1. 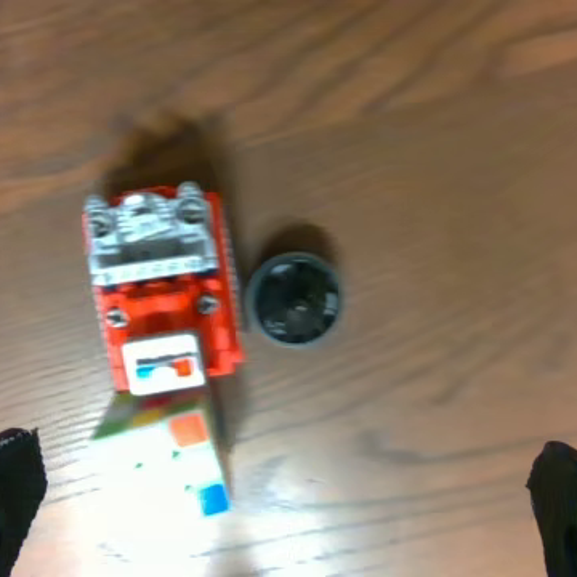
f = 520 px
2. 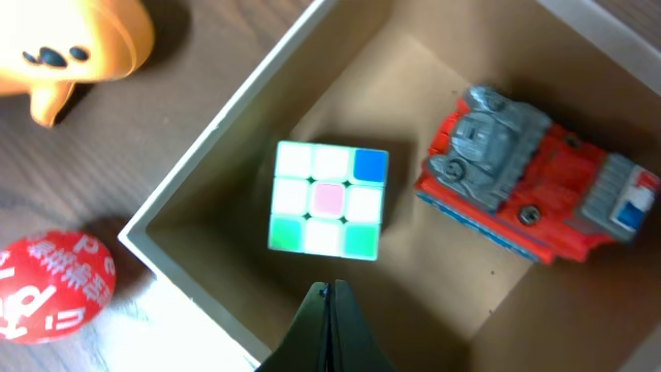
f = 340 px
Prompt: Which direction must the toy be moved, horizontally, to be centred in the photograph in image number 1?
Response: Right.

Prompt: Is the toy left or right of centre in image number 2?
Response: Right.

